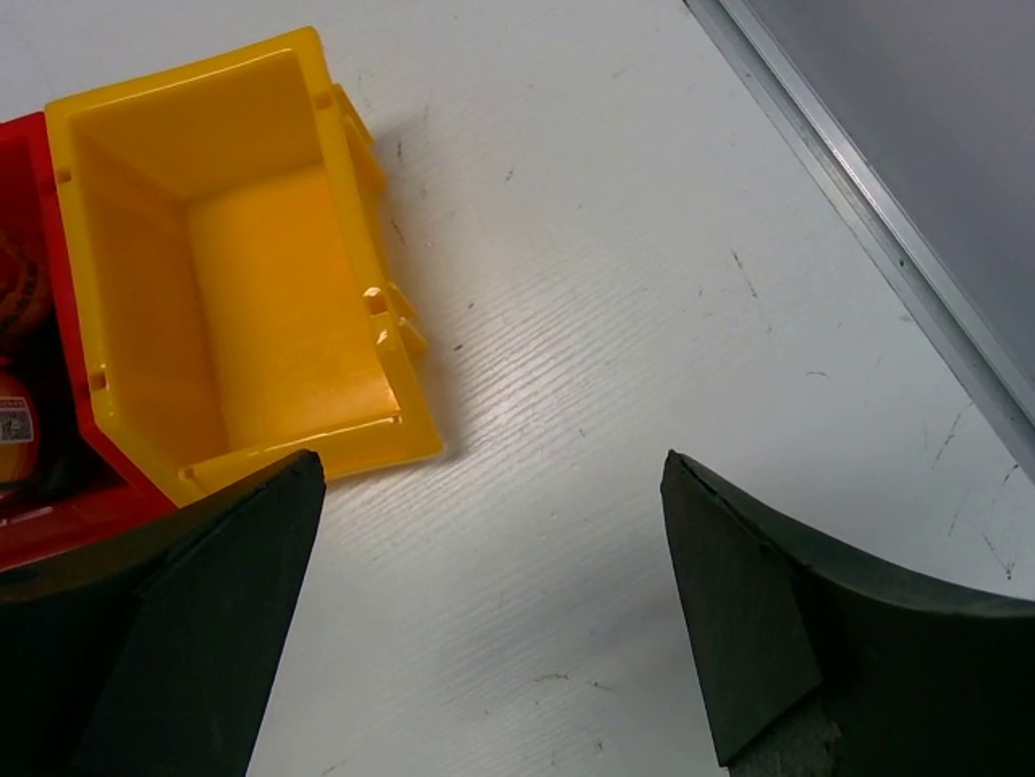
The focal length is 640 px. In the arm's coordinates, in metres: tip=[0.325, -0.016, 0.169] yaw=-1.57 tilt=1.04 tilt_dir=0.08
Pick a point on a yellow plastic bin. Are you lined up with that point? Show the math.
Yellow plastic bin: at (249, 327)
Spot straight below the gripper: (543, 481)
Gap right in the image ≈ -0.151 m
Gap up in the image ≈ 0.077 m
Image right, in the arm's axes = (cos(yaw), sin(yaw)) = (cos(-1.57), sin(-1.57)) = (0.001, -1.000)
Image up, in the arm's axes = (-sin(yaw), cos(yaw)) = (1.000, 0.001)
Move = gap right × image right + gap up × image up = -0.151 × (0.001, -1.000) + 0.077 × (1.000, 0.001) = (0.077, 0.151) m
Target = tip + move = (0.325, -0.016) + (0.077, 0.151) = (0.402, 0.135) m
Length of the move = √(0.077² + 0.151²) = 0.169 m
Lined up (within 0.02 m)? 0.169 ≥ 0.02, so no
